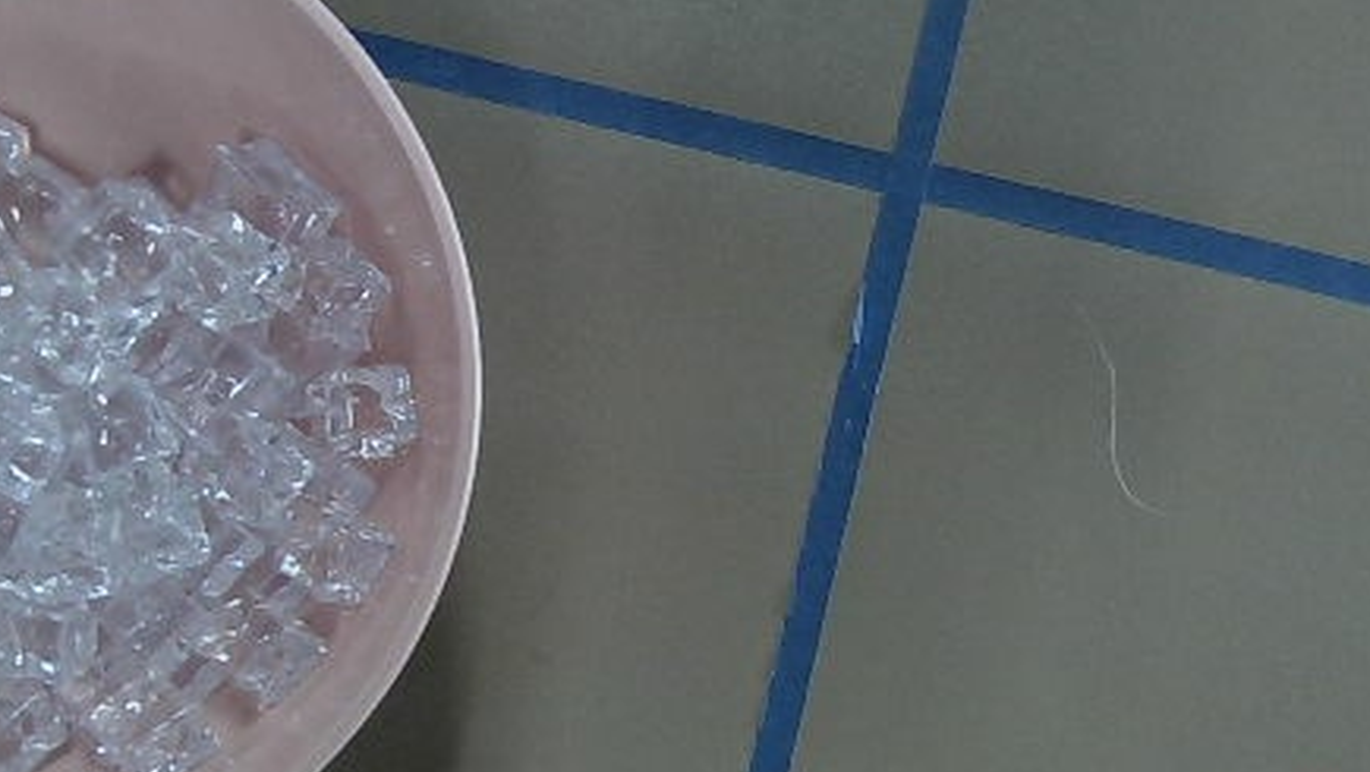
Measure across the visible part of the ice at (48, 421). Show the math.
Physical size ~ 13.8 cm
Opposite edges: (48, 162), (48, 760)
Size in pixels = 760 - 162 = 598 px
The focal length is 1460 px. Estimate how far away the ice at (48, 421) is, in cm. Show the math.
Depth = focal length * physical size / size in pixels = 1460 * 13.8 / 598 = 33.7 cm
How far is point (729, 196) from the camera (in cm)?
36.8
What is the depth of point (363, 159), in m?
0.30
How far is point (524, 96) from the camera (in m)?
0.37
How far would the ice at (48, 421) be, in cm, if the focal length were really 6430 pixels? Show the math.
Depth = focal length * physical size / size in pixels = 6430 * 13.8 / 598 = 148.4 cm
